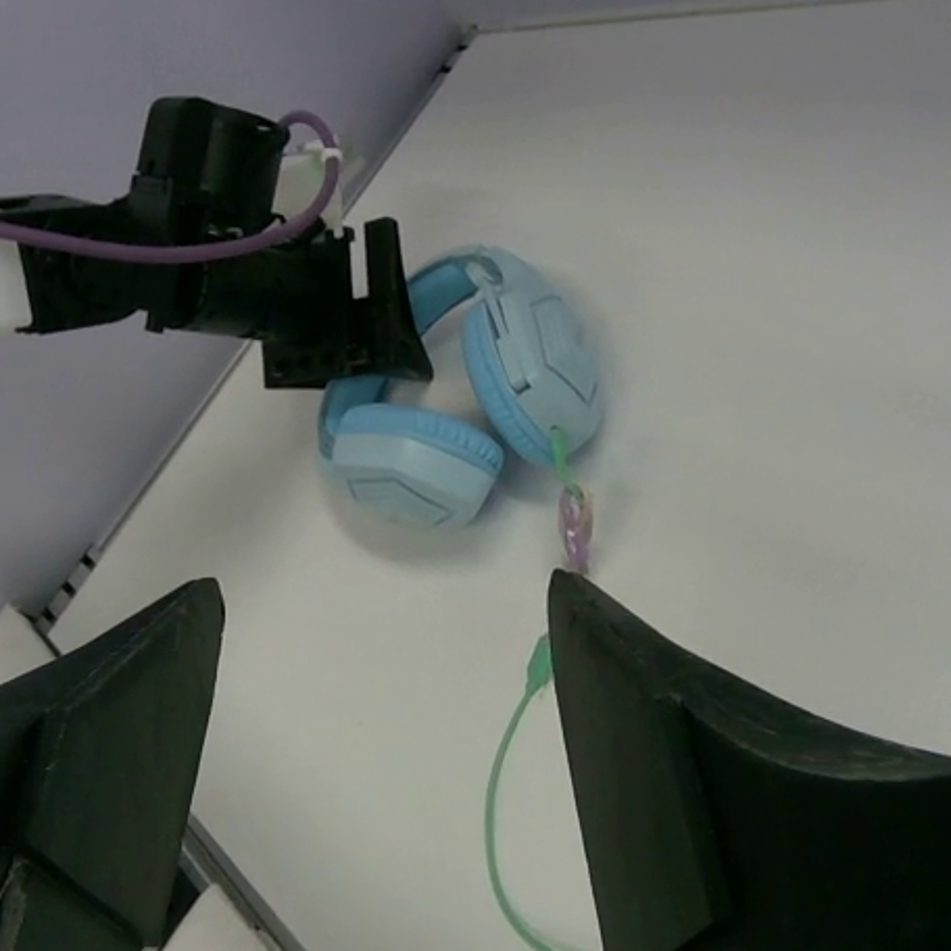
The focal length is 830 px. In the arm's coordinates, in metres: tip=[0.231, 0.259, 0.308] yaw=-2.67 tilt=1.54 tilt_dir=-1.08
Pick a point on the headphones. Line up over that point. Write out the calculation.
Headphones: at (416, 466)
Where the gripper would land: (755, 886)
Offset right in the picture ≈ -0.110 m
Offset up in the picture ≈ 0.212 m
Picture right, in the arm's axes = (cos(yaw), sin(yaw)) = (cos(-2.67), sin(-2.67)) = (-0.891, -0.454)
Picture up, in the arm's axes = (-sin(yaw), cos(yaw)) = (0.454, -0.891)
Move = offset right × picture right + offset up × picture up = -0.110 × (-0.891, -0.454) + 0.212 × (0.454, -0.891) = (0.194, -0.139) m
New position = tip + move = (0.231, 0.259) + (0.194, -0.139) = (0.425, 0.120) m
Distance to move = √(0.194² + (-0.139)²) = 0.239 m
Lined up before the move (within 0.02 m)? 0.239 ≥ 0.02, so no
